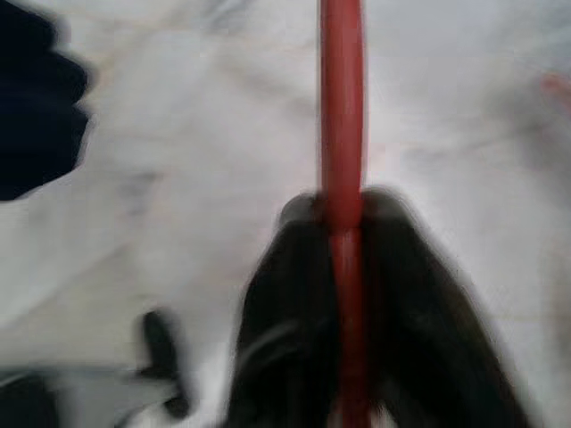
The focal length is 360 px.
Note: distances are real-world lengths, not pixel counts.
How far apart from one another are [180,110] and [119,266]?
331mm

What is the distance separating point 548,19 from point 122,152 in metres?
0.893

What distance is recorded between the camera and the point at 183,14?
762 millimetres

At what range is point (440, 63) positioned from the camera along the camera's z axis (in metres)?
0.714

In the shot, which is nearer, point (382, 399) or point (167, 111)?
point (382, 399)

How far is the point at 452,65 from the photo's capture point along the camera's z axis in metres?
0.714

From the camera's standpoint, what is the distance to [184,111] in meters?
0.729

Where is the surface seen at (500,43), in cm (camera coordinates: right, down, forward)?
(42.9, -33.3, 71.6)

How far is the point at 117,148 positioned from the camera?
73.0 centimetres

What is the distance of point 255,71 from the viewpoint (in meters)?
0.728

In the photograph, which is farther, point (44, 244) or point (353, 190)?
point (44, 244)

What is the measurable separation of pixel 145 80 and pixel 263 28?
10.49 inches

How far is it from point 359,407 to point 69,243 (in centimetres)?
77.9

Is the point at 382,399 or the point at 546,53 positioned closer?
the point at 382,399

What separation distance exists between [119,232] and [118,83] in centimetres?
31.4

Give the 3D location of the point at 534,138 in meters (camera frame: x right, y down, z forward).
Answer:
(0.490, -0.139, 0.702)

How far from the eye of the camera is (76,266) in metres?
0.701

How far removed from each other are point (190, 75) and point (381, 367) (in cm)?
77.2

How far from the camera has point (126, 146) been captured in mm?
728

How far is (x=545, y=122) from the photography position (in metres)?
0.705

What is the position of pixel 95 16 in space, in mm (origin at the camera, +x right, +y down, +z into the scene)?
(-412, -421, 781)
